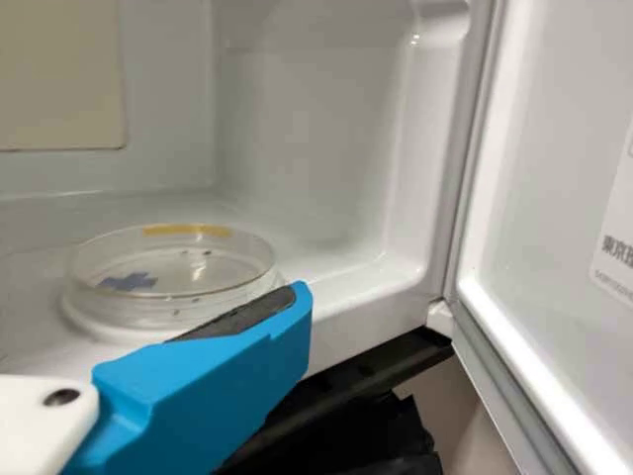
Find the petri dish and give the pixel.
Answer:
(173, 281)

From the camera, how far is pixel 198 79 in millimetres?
389

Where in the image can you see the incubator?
[316,148]
